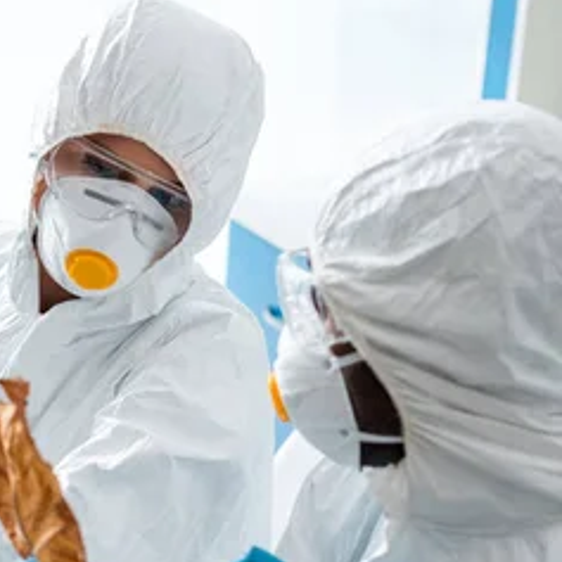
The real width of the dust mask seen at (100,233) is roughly 12 centimetres.
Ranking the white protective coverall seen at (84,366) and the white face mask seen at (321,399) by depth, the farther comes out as the white protective coverall.
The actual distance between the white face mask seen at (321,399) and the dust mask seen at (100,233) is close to 37 centimetres.
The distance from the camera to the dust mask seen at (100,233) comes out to 210 centimetres.
